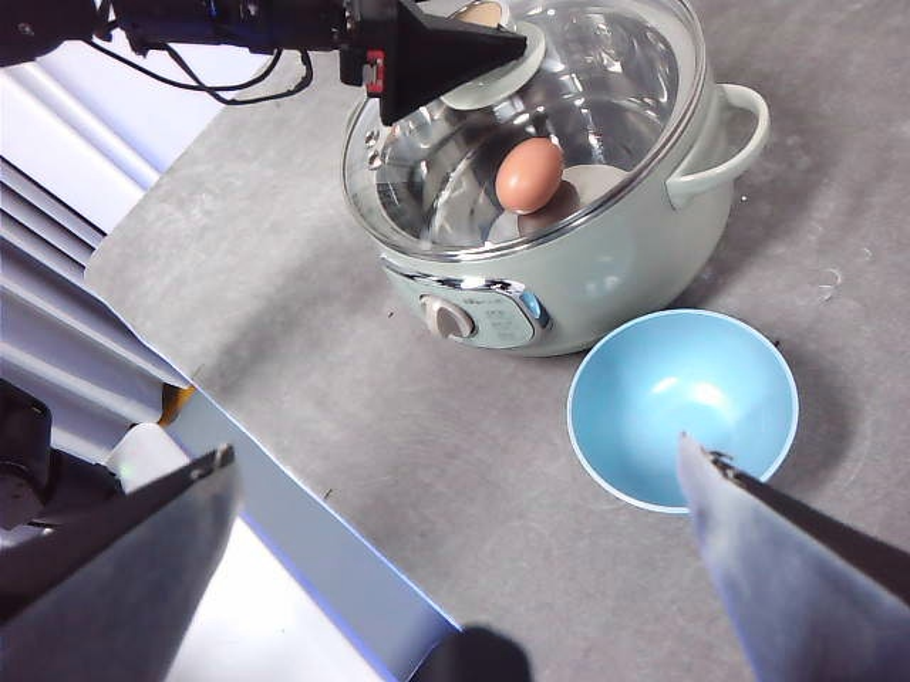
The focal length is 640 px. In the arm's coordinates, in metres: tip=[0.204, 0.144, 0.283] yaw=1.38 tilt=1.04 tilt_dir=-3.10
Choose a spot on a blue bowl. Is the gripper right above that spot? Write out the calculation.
Blue bowl: at (683, 407)
Going straight down, the gripper lands at: (649, 670)
Gap right in the image ≈ 0.046 m
Gap up in the image ≈ 0.140 m
Image right, in the arm's axes = (cos(yaw), sin(yaw)) = (cos(1.38), sin(1.38)) = (0.190, 0.982)
Image up, in the arm's axes = (-sin(yaw), cos(yaw)) = (-0.982, 0.190)
Move = gap right · image right + gap up · image up = 0.046 · (0.190, 0.982) + 0.140 · (-0.982, 0.190) = (-0.129, 0.072) m
New position = tip + move = (0.204, 0.144) + (-0.129, 0.072) = (0.075, 0.216) m
Length of the move = √((-0.129)² + 0.072²) = 0.148 m
Lined up (within 0.02 m)? 0.148 ≥ 0.02, so no
